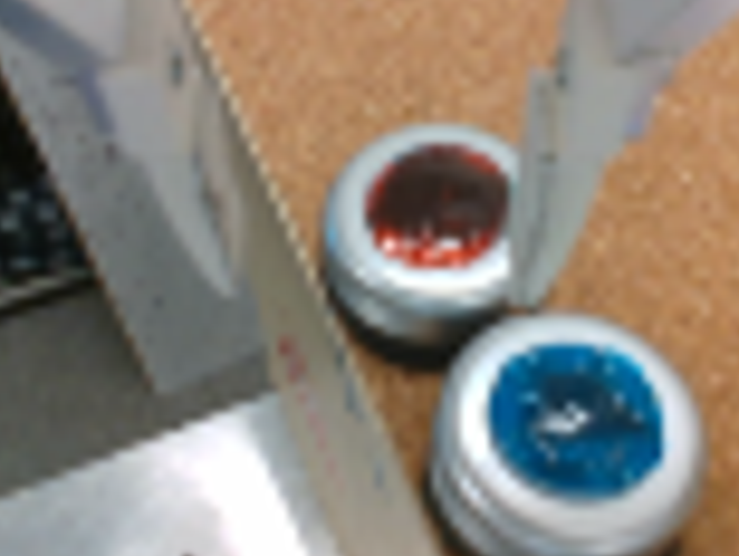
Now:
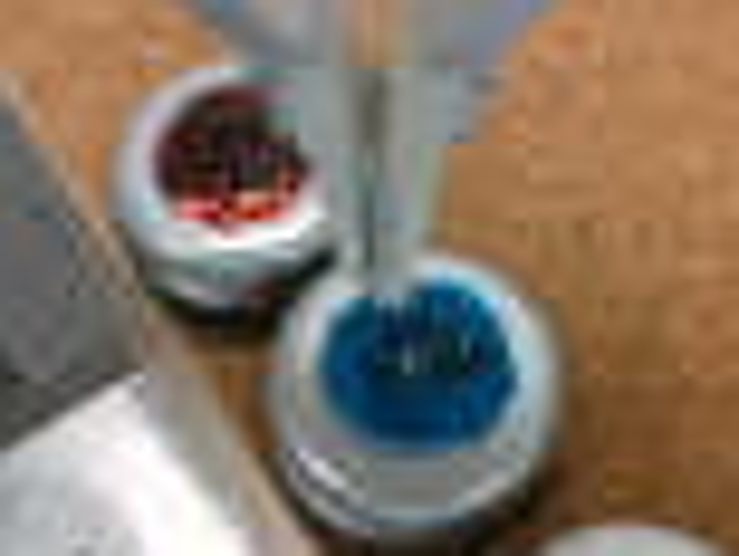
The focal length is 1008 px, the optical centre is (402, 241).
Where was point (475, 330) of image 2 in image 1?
[630, 400]
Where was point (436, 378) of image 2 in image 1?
[589, 435]
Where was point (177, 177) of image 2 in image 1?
[385, 218]
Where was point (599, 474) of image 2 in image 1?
out of view
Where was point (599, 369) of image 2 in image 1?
[737, 461]
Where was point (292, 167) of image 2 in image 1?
[485, 226]
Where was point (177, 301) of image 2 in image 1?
[366, 329]
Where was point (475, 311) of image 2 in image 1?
[633, 383]
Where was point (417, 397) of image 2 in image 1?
[569, 447]
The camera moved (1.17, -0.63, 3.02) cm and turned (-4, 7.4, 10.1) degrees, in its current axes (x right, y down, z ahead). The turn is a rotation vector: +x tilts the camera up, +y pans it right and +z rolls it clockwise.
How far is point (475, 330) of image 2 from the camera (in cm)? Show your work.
In image 1: (630, 400)
Lens distortion: small
Without the rotation = (630, 400) rotated by (4, -7.4, -10.1) degrees = (513, 296)
Parallax in x = 513 - 475 = 38 px
Pixels from centre = 513 - 402 = 111 px
Depth = (focal length × move right - pixels from centre × move ahead) / parallax = (1008 × 1.17 - 111 × 3.02) / 38 = (1179.36 - 335.22) / 38 = 844.14 / 38 = 22.2 cm
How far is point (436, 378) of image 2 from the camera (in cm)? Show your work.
In image 1: (589, 435)
Lens distortion: small
Without the rotation = (589, 435) rotated by (4, -7.4, -10.1) degrees = (480, 337)
Parallax in x = 480 - 436 = 44 px
Pixels from centre = 480 - 402 = 78 px
Depth = (focal length × move right - pixels from centre × move ahead) / parallax = (1008 × 1.17 - 78 × 3.02) / 44 = (1179.36 - 235.56) / 44 = 943.8 / 44 = 21.4 cm
